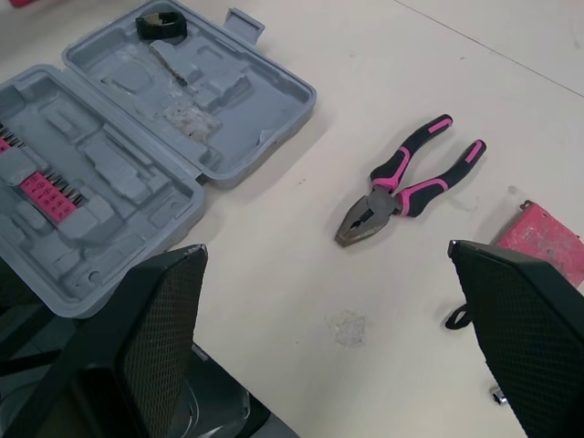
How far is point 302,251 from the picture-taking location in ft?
0.85

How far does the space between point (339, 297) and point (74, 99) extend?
0.899 feet

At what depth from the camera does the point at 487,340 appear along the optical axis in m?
0.08

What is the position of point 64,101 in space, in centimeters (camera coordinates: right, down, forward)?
(-19.7, -9.9, 30.0)

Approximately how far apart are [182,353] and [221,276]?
0.17m

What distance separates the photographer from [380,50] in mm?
368

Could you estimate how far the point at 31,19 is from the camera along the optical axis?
1.184 feet

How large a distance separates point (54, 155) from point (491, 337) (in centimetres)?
31.3

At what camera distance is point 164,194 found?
261mm

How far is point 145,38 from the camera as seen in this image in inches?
13.28

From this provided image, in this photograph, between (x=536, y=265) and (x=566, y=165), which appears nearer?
(x=536, y=265)

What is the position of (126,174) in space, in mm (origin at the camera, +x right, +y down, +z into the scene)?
(-125, -32, 263)

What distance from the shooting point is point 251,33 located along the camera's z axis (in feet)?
1.08

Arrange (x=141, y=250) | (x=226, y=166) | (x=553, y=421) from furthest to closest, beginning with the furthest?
(x=226, y=166), (x=141, y=250), (x=553, y=421)

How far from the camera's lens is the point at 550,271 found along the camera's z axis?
71 mm

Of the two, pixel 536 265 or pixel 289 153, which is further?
pixel 289 153

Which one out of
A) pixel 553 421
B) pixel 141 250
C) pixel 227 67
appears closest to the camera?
pixel 553 421

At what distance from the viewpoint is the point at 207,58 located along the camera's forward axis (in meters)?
0.33

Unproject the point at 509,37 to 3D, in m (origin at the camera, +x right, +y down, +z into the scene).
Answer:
(0.239, -0.199, 0.391)

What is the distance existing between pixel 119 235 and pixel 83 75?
16.7 centimetres

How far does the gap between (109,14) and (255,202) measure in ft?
0.93

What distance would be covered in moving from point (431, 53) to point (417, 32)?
0.04 m
